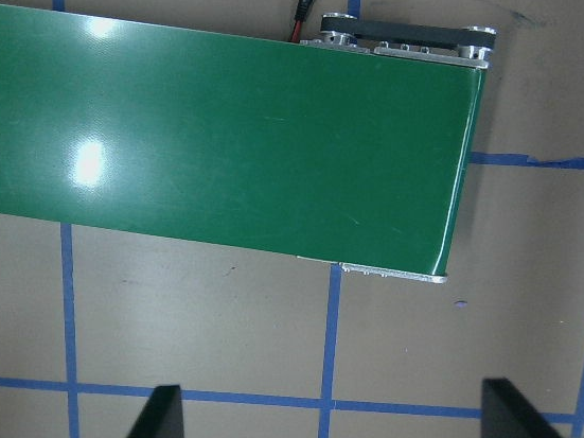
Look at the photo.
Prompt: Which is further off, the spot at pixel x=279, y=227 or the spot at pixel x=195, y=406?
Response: the spot at pixel x=195, y=406

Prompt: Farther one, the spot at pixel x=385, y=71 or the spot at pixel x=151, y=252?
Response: the spot at pixel x=151, y=252

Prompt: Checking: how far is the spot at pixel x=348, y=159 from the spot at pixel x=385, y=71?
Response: 0.066 m

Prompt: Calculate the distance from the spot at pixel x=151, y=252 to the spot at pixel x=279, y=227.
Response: 0.147 m

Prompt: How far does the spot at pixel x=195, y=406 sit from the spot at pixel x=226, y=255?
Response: 0.157 m

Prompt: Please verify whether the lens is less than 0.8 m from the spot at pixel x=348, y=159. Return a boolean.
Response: true

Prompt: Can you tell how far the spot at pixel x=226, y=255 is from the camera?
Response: 0.444 m

